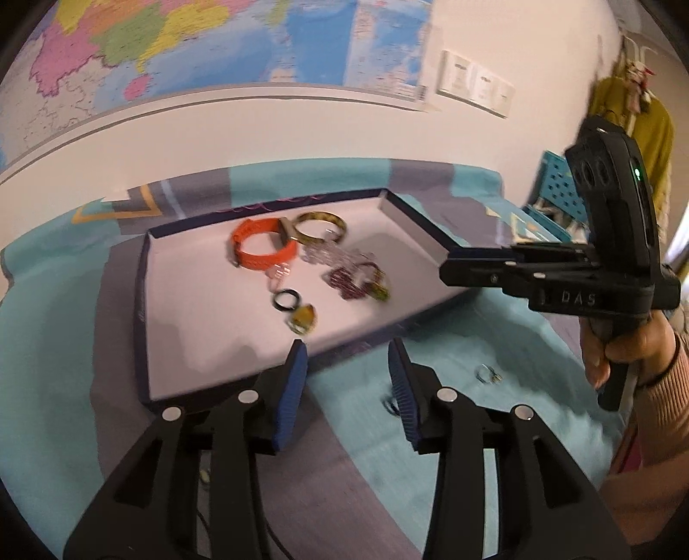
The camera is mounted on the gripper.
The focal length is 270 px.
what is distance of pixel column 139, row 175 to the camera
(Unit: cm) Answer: 24.4 centimeters
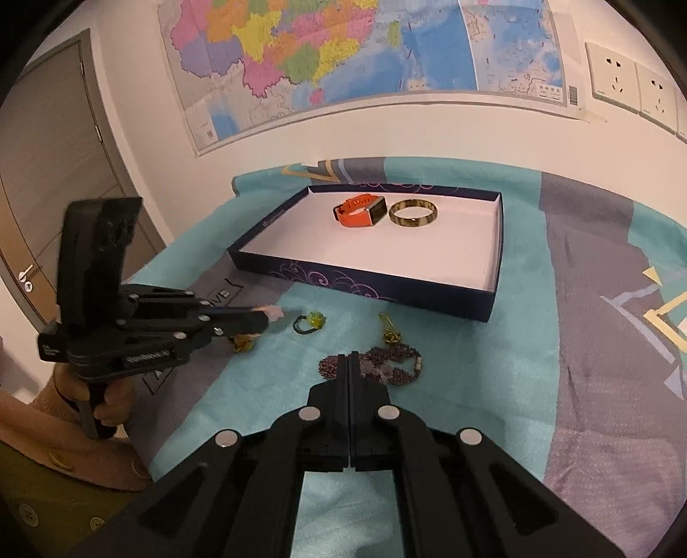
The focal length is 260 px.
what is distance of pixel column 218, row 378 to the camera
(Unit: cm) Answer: 20.4 centimeters
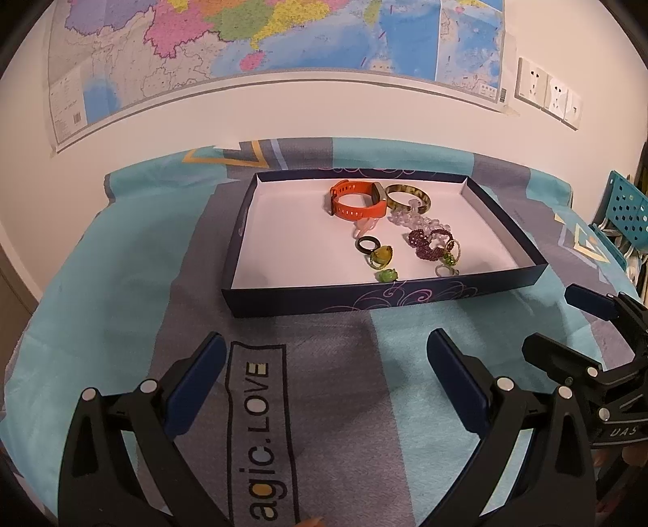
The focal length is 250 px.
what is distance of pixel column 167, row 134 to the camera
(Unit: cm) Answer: 31.5 centimeters
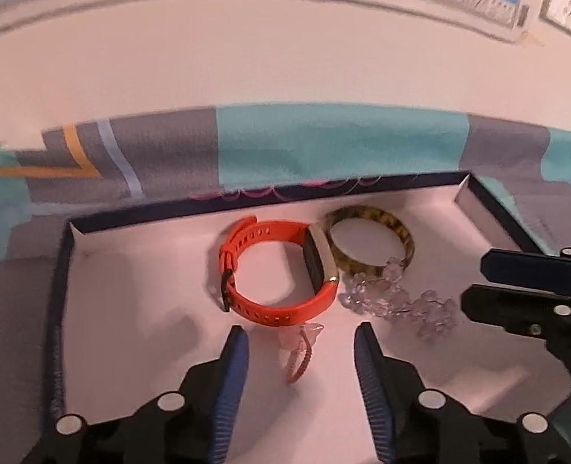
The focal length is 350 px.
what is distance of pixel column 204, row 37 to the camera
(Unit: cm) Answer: 22.8 centimeters
